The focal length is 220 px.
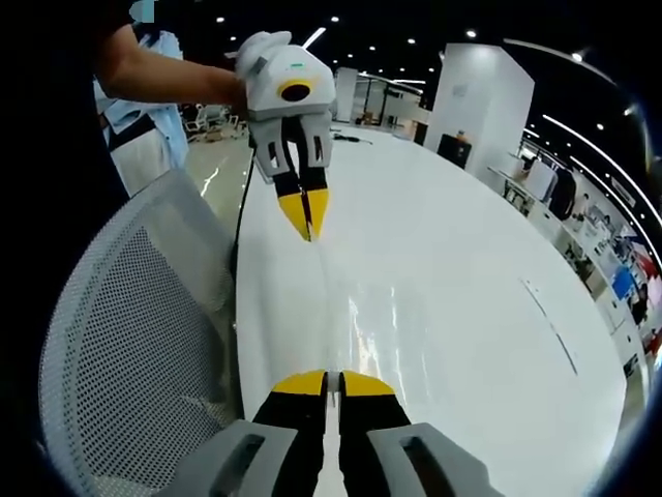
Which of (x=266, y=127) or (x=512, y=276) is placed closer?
(x=266, y=127)

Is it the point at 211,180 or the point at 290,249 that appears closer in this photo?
the point at 290,249

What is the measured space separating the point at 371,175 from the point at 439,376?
24.20 inches

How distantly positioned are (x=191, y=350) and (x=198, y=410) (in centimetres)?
6.2

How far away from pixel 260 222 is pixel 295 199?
0.236 m

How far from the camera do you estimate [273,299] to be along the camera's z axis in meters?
0.271

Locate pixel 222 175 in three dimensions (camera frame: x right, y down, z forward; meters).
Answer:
(-1.387, -1.125, 2.360)

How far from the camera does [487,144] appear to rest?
1642 millimetres

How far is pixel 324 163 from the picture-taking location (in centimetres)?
18.2

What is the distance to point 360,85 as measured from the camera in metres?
4.364

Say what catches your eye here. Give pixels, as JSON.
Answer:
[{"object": "mesh chair", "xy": [134, 352]}]

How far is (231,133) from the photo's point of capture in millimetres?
3662

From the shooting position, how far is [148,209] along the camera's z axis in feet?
0.563

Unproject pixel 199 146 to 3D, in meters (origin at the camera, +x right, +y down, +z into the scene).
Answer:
(-2.654, -2.348, 3.285)

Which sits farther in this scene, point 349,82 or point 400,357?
point 349,82

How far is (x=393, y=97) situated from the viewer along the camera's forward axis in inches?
171.21

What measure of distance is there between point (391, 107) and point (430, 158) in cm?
508.9

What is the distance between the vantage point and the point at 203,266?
25.3cm
